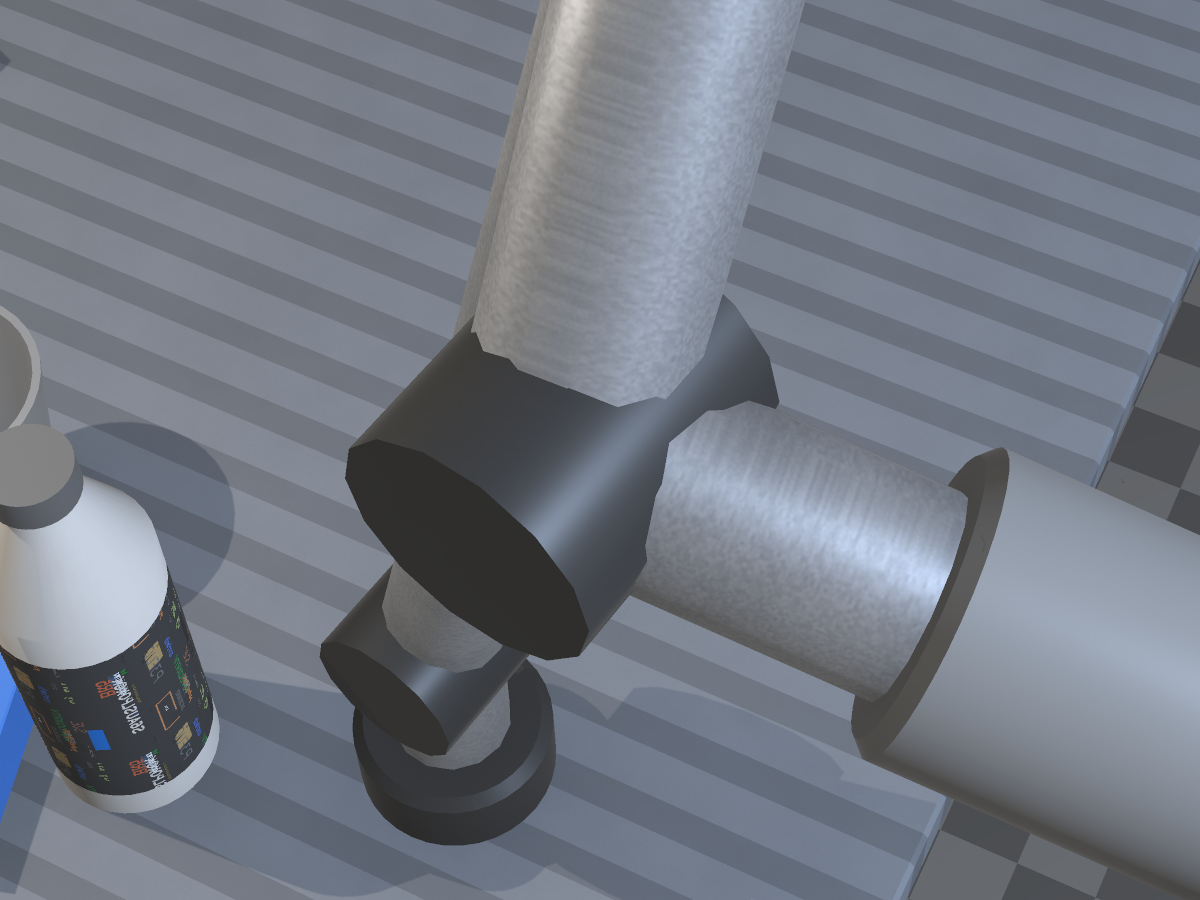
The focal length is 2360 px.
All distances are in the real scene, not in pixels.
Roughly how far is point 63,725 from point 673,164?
473 mm

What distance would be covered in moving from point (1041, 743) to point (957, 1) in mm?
710

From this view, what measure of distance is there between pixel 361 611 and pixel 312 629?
132 mm

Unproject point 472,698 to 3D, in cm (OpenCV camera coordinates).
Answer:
(-4.1, 8.0, 75.8)

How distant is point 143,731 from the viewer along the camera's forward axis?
80.3 cm

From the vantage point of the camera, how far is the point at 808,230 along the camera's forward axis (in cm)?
98.8

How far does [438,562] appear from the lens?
0.423 metres

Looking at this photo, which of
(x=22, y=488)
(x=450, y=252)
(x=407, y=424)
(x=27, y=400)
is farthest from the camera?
(x=450, y=252)

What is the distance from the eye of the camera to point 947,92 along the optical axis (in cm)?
102.9

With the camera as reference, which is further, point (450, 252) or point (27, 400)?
point (450, 252)

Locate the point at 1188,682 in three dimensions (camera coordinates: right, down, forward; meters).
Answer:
(0.099, 0.039, 0.398)

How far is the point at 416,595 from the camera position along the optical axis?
27.83 inches

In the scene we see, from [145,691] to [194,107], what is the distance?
0.340 metres

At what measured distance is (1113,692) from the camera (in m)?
0.397

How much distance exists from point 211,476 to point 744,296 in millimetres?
229

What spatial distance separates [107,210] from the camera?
1.002m

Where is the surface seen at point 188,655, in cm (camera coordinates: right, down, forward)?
(-14.1, 7.0, 80.7)

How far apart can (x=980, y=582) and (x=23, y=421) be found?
1.648ft

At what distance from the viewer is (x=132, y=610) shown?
74.9 cm

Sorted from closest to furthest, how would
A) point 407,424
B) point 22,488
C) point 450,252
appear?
point 407,424 → point 22,488 → point 450,252

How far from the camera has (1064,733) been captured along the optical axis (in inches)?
15.70

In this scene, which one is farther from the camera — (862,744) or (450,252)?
(450,252)

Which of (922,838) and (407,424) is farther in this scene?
(922,838)
